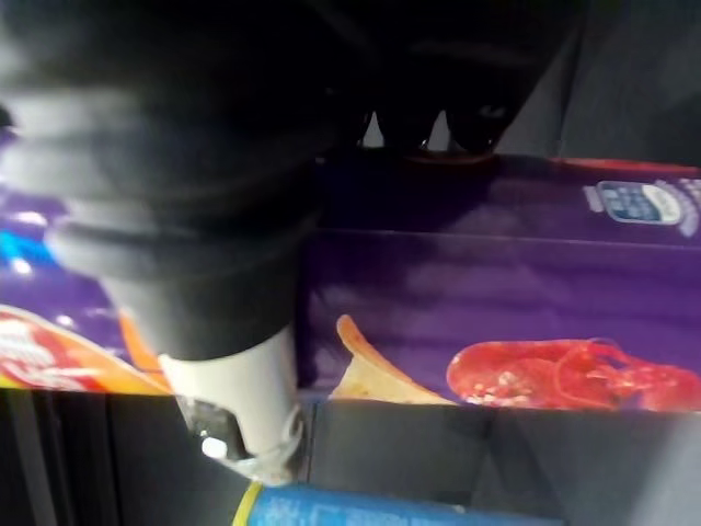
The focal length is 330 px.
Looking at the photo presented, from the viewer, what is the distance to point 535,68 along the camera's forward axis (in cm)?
6.8

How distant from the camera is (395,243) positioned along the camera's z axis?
72 millimetres

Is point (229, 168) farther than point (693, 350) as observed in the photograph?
No

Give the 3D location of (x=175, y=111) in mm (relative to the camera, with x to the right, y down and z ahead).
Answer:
(-21, -20, 41)

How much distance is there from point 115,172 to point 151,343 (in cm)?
3.3

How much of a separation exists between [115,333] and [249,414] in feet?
0.121

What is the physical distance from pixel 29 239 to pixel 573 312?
0.119 meters

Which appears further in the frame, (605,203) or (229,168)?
(605,203)

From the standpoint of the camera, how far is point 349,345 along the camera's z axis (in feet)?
0.256

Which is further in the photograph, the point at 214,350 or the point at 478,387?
the point at 478,387

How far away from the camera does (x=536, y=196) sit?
3.05 inches

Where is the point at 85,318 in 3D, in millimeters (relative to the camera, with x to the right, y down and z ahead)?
(-58, 10, 74)

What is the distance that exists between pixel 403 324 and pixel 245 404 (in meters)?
0.038

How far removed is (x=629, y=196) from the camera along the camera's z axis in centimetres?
7.8

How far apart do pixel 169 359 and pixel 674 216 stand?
116mm

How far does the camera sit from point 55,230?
1.96 inches

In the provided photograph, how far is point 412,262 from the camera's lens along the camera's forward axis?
7.2 centimetres

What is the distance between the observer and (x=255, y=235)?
0.052 meters

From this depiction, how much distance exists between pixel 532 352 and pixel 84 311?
103mm

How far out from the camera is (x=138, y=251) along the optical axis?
1.92 inches

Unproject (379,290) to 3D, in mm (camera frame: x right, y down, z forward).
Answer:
(8, 3, 74)
